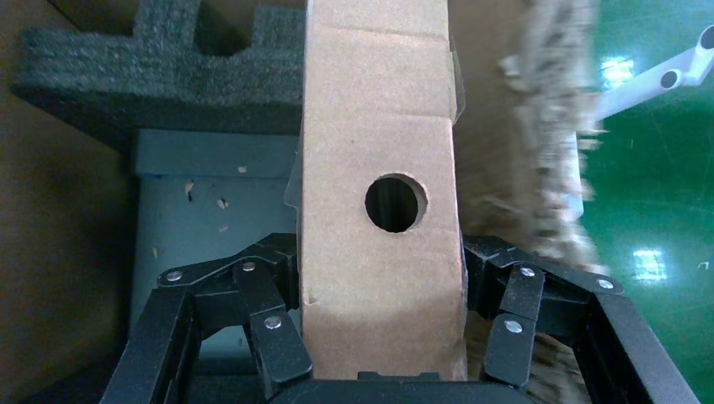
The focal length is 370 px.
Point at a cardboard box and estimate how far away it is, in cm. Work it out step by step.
Pixel: (382, 277)
Endpoints: (303, 190), (455, 190)
Size in the image = 455 - 303 = 152 px
Actual size ≈ 4.9 cm
Depth = focal length × actual size / size in the image = 370 × 4.9 / 152 = 11.9 cm
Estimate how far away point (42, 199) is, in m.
0.276
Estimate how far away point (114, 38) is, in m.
0.248
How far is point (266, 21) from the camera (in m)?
0.276
